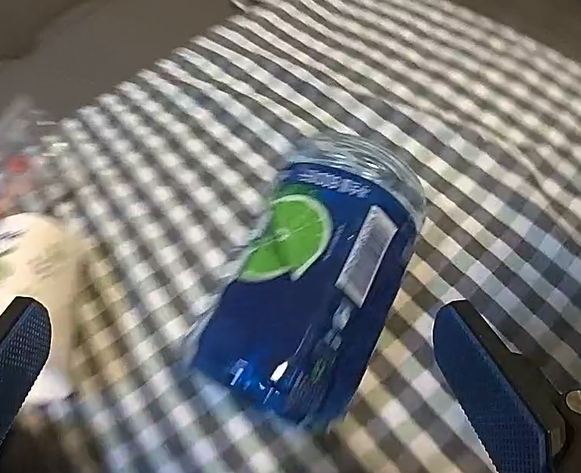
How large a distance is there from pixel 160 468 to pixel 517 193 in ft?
0.737

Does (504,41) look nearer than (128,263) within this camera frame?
No

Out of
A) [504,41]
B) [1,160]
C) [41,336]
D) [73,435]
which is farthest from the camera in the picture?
[504,41]

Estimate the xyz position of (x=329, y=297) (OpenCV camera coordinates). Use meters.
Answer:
(0.013, 0.021, 0.158)

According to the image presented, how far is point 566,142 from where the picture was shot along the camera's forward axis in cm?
25.1

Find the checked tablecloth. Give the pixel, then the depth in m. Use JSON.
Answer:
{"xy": [487, 144], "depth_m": 0.255}

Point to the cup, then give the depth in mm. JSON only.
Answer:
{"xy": [309, 282], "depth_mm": 160}

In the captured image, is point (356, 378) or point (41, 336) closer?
point (41, 336)

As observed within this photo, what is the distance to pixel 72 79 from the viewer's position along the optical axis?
0.738 metres

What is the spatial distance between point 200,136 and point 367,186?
16.2 centimetres

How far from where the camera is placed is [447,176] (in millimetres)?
254

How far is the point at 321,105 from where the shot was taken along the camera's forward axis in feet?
0.989

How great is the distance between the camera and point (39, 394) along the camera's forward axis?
20.8 cm

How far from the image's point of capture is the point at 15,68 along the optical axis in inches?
31.84

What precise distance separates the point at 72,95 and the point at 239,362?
28.26 inches

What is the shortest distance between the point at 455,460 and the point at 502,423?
113 millimetres

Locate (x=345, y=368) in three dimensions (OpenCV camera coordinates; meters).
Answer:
(0.020, 0.047, 0.162)

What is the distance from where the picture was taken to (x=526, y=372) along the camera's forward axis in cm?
8.2

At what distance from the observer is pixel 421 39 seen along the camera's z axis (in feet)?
1.070
